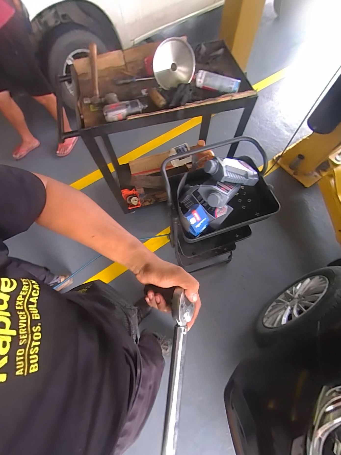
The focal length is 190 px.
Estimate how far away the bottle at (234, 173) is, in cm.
74.5
